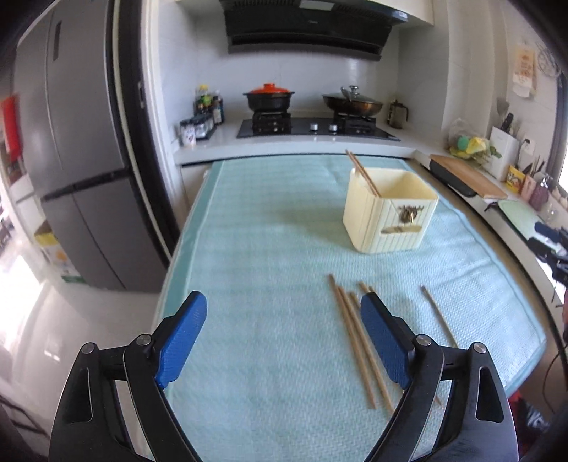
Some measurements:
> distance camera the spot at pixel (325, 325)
Around 29.8 cm.
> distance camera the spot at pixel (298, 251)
Around 41.8 cm.
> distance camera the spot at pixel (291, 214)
Around 50.9 cm.
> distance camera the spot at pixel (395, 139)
Around 87.1 cm.
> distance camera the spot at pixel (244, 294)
Around 34.2 cm.
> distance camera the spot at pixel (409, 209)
Around 33.5 cm.
